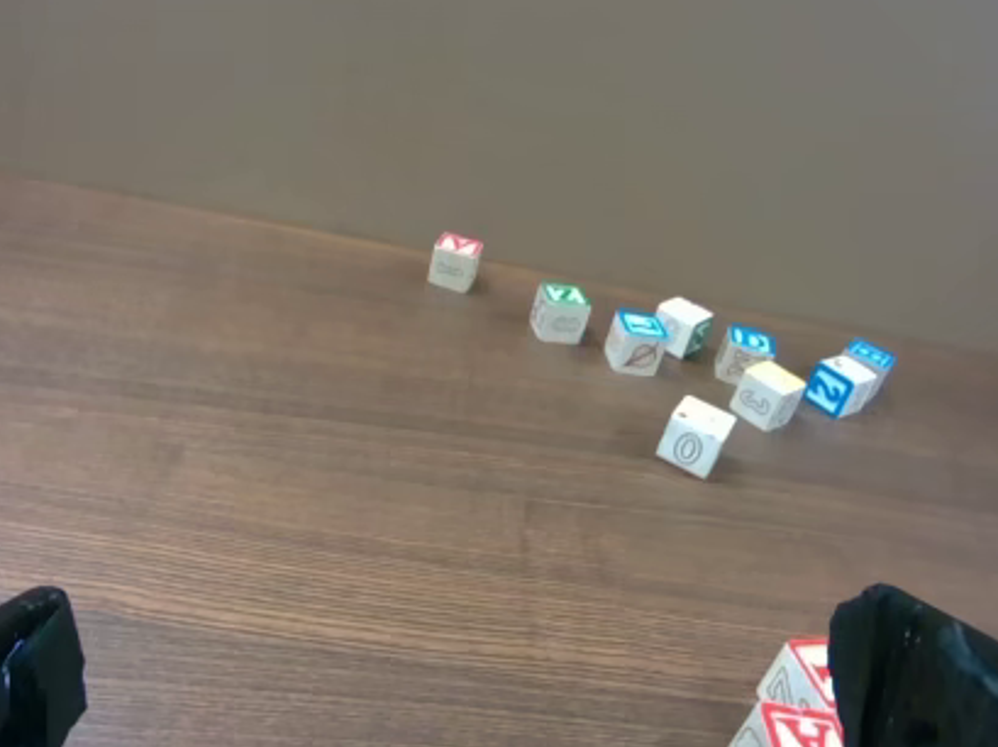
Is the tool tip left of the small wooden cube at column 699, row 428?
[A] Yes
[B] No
A
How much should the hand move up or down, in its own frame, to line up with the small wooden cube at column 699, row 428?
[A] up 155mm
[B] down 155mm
B
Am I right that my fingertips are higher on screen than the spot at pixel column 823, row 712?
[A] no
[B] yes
B
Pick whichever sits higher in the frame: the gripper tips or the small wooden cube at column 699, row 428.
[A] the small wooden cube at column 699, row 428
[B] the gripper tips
A
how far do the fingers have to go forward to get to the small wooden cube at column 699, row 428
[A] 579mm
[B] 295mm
B
